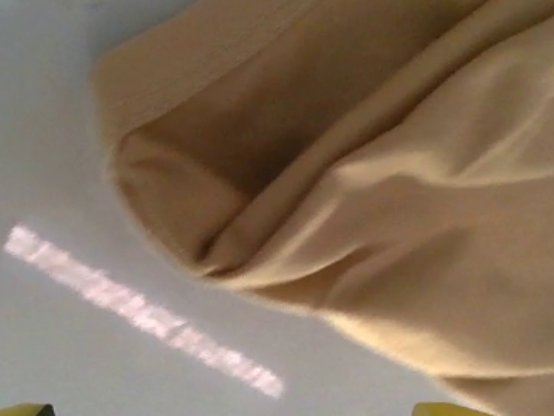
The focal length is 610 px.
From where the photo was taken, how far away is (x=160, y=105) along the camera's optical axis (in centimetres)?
10.9

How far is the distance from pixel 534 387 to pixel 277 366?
6.7 centimetres

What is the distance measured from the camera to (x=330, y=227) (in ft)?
0.376

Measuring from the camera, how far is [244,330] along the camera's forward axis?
14.2cm

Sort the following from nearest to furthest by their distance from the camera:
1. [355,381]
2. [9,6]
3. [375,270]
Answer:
[9,6], [375,270], [355,381]

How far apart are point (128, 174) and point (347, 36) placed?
0.048 metres

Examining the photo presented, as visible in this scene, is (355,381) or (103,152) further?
(355,381)

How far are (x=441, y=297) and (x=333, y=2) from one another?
68 millimetres

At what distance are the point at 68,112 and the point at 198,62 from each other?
0.026 m

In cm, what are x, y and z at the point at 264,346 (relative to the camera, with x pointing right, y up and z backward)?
(-0.3, -3.3, -14.5)

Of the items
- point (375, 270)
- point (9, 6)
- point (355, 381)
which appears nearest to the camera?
point (9, 6)

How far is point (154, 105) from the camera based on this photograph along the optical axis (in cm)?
10.9

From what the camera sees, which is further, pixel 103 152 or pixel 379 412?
pixel 379 412

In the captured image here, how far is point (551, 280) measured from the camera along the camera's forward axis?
0.150 metres

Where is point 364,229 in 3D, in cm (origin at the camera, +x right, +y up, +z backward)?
(1.7, -0.4, -12.1)

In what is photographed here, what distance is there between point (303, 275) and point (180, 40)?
0.049 meters

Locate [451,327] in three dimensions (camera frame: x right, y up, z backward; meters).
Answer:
(0.039, -0.027, -0.139)

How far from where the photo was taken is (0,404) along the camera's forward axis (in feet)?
0.446

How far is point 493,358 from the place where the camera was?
0.478 ft

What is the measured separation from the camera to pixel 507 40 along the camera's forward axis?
0.365 ft

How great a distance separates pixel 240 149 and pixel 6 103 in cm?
4.4

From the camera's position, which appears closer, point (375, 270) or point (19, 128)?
point (19, 128)

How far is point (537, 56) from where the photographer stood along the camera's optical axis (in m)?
0.111
